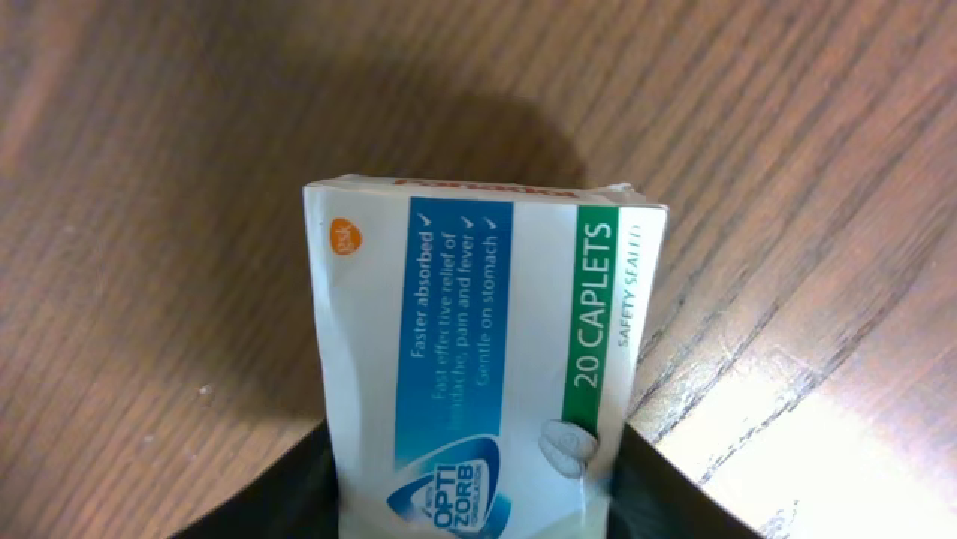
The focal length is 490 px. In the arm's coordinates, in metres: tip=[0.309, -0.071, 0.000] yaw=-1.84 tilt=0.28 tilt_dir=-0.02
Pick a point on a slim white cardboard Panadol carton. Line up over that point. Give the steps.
Slim white cardboard Panadol carton: pixel (483, 279)
Where the gripper would land: (472, 445)
Error right in the image ≈ 0.002 m
Error up in the image ≈ 0.037 m
Image right, in the arm's axes = (cos(yaw), sin(yaw)) = (cos(-1.84), sin(-1.84)) = (-0.266, -0.964)
Image up, in the arm's axes = (-sin(yaw), cos(yaw)) = (0.964, -0.266)
Move = error right × image right + error up × image up = 0.002 × (-0.266, -0.964) + 0.037 × (0.964, -0.266) = (0.035, -0.012) m
Goal = tip + move = (0.309, -0.071) + (0.035, -0.012) = (0.344, -0.083) m
Length of the move = √(0.035² + (-0.012)²) = 0.037 m
Lined up to begin with (within 0.02 m)? 0.037 ≥ 0.02, so no
